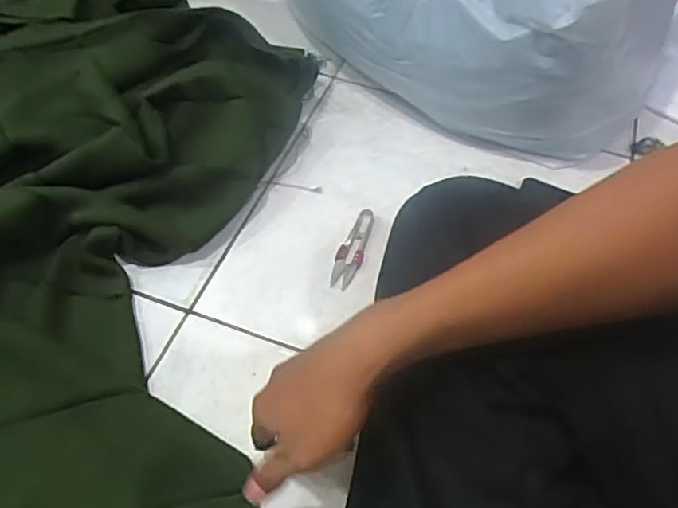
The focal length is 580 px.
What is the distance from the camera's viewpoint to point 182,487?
18.28 inches

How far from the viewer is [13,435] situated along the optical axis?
0.476 meters

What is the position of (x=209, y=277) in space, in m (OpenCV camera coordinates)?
(-0.131, 0.024, 0.593)

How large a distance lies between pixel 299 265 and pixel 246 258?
0.055 meters

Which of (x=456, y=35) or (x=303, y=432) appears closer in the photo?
(x=303, y=432)

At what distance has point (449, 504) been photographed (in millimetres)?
377

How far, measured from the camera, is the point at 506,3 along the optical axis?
57.8cm

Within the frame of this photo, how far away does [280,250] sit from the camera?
619mm

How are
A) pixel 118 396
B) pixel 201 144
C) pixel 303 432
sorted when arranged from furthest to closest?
pixel 201 144, pixel 118 396, pixel 303 432

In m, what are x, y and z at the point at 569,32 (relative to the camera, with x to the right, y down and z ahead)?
(0.220, -0.212, 0.552)

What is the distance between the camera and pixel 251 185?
644 mm

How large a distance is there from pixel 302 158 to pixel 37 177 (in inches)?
11.09

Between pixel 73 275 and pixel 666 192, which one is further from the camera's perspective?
pixel 73 275

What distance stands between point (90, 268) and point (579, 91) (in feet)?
1.746

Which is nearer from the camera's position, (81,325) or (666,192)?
(666,192)

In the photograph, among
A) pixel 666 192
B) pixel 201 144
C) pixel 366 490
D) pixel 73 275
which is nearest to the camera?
pixel 666 192

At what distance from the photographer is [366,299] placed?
0.583 m

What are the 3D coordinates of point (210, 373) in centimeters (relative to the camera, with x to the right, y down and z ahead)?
(-11.6, 10.7, 52.9)

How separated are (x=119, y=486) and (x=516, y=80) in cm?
54.0

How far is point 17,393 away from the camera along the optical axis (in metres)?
0.486

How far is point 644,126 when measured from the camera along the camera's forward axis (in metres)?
0.777

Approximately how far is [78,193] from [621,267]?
1.574 feet

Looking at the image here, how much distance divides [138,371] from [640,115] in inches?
27.46
